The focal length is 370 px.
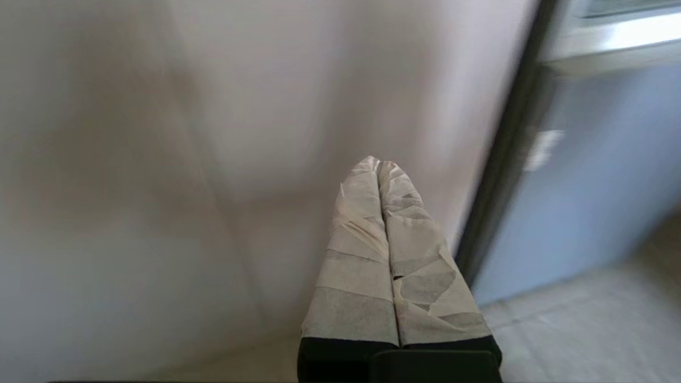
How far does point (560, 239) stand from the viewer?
0.960m

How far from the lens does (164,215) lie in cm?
61.5

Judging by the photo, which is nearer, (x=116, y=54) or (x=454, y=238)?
(x=116, y=54)

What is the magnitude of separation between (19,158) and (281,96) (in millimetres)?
349

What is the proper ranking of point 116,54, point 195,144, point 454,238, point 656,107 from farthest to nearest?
point 454,238
point 656,107
point 195,144
point 116,54

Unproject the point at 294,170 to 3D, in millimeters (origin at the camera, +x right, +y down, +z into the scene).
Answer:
(-80, -36, 639)

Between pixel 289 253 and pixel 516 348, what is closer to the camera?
pixel 289 253

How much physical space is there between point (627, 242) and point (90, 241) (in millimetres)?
1423

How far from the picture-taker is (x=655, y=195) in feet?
3.206

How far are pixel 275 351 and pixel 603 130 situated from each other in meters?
0.945

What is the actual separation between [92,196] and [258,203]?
24.9 cm

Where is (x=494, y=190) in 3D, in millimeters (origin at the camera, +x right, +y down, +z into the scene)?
(347, -4, 829)

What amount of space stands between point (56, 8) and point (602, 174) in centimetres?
98.4

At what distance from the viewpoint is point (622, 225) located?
40.86 inches

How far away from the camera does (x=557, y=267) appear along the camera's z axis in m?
1.108

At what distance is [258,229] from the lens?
2.331ft

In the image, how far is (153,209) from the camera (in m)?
0.601

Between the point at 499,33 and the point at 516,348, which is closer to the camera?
the point at 499,33

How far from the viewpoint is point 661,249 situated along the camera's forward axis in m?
1.246

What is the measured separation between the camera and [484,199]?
86.7cm

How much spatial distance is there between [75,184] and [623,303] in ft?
4.676

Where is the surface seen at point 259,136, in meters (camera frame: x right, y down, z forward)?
(-0.126, -0.086, 0.569)

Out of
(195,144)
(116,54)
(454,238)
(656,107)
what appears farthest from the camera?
(454,238)
